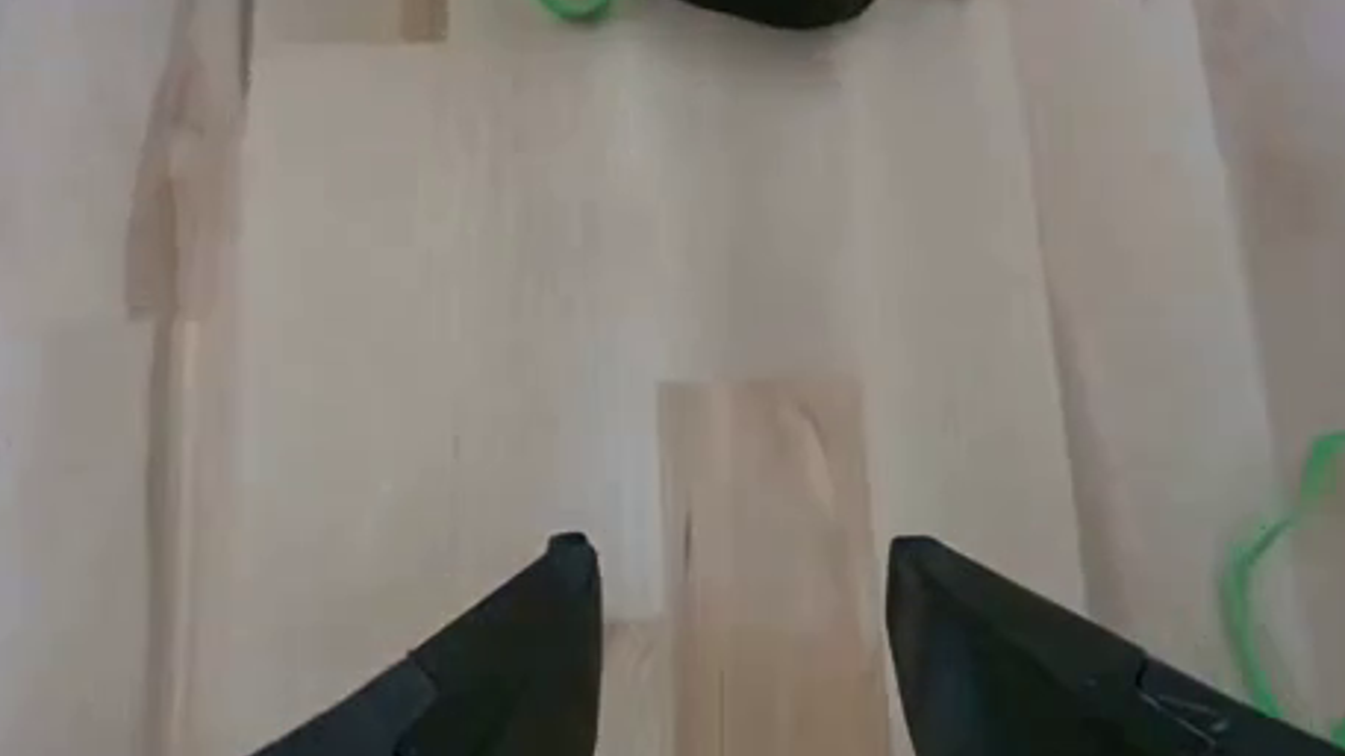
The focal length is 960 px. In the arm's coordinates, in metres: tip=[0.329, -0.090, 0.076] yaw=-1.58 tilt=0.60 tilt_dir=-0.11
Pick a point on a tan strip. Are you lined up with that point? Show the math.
Tan strip: at (781, 713)
Going straight down, the gripper lands at: (684, 608)
Offset right in the picture ≈ 0.019 m
Offset up in the picture ≈ -0.021 m
Picture right, in the arm's axes = (cos(yaw), sin(yaw)) = (cos(-1.58), sin(-1.58)) = (-0.009, -1.000)
Picture up, in the arm's axes = (-sin(yaw), cos(yaw)) = (1.000, -0.009)
Move = offset right × picture right + offset up × picture up = 0.019 × (-0.009, -1.000) + (-0.021) × (1.000, -0.009) = (-0.021, -0.019) m
New position = tip + move = (0.329, -0.090) + (-0.021, -0.019) = (0.308, -0.109) m
Length of the move = √((-0.021)² + (-0.019)²) = 0.028 m
Lined up (within 0.02 m)? 0.028 ≥ 0.02, so no
